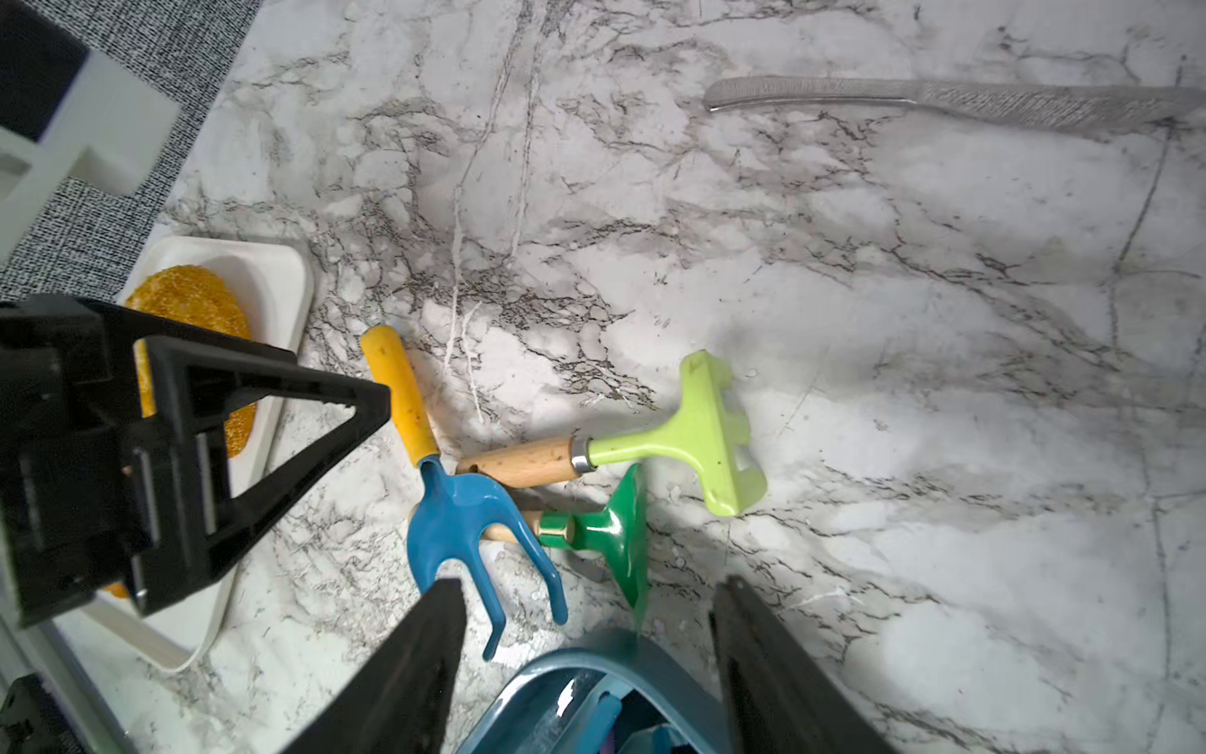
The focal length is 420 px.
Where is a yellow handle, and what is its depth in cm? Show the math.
Pixel: (383, 349)
Endpoints: (374, 327), (425, 456)
Apparent size = sqrt((425 - 374)^2 + (456 - 327)^2) = 139 px
Real size: about 9.5 cm
Depth = focal length * real size / apparent size = 420 * 9.5 / 139 = 28.7 cm
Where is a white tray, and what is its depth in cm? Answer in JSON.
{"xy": [266, 271], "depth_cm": 36.9}
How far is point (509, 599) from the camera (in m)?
0.256
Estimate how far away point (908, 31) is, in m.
0.245
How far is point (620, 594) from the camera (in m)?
0.237
